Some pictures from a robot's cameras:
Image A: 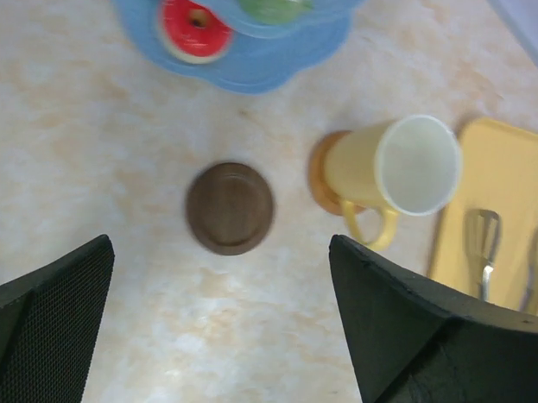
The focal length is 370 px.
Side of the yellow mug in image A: right.
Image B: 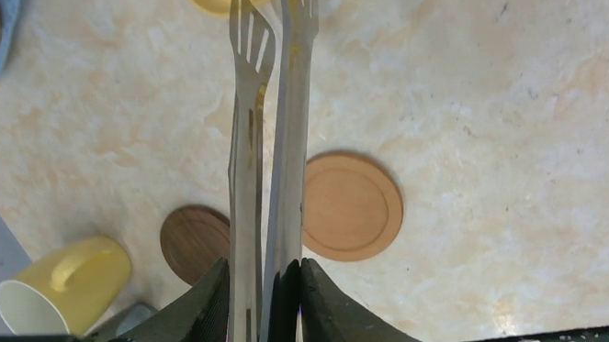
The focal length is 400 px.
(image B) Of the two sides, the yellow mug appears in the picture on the left.
